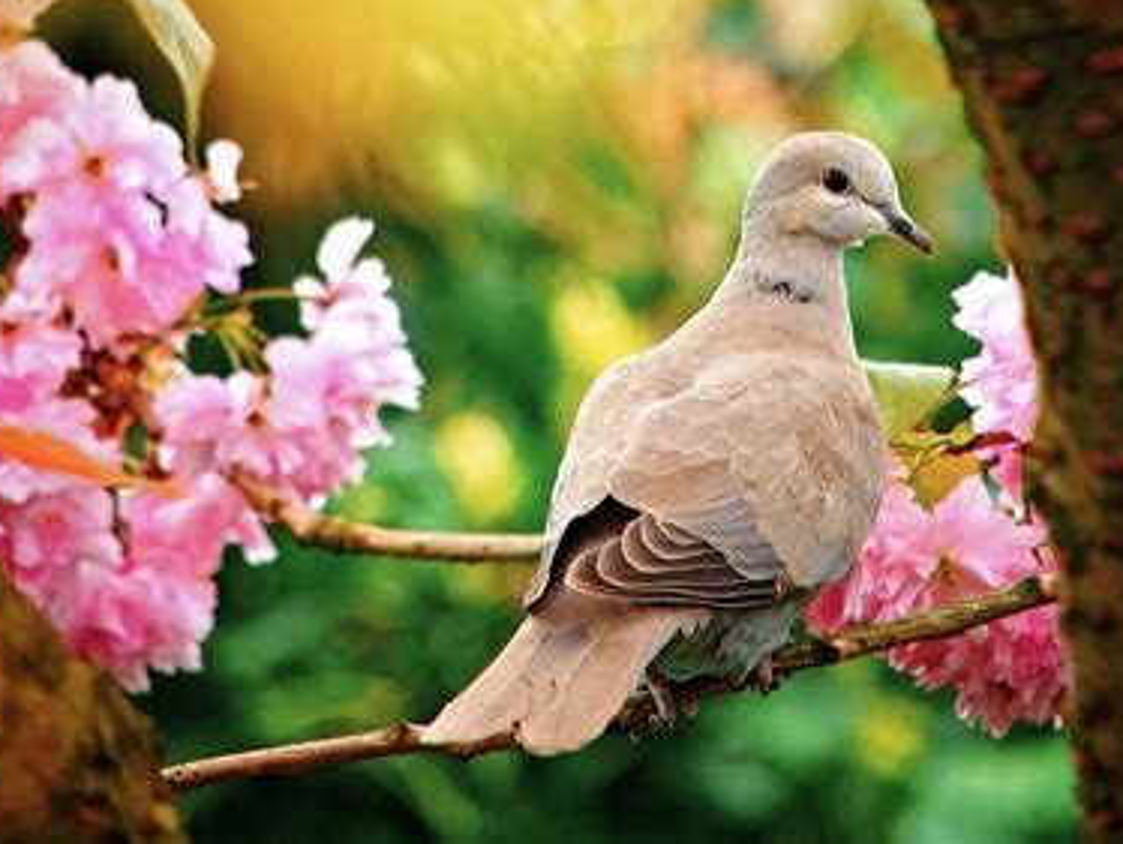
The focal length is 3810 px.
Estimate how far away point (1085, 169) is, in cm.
109.7
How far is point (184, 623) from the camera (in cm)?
160.2
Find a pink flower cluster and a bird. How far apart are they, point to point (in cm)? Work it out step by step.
Pink flower cluster: at (968, 545), depth ~ 147.5 cm
Bird: at (710, 476), depth ~ 154.6 cm
Offset in the image plane ~ 10.0 cm
Depth offset = 154.6 - 147.5 = 7.1 cm
Total distance = sqrt(offset in the image plane**2 + depth offset**2) = sqrt(10.0**2 + 7.1**2) = 12.3 cm
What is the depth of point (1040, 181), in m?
1.104
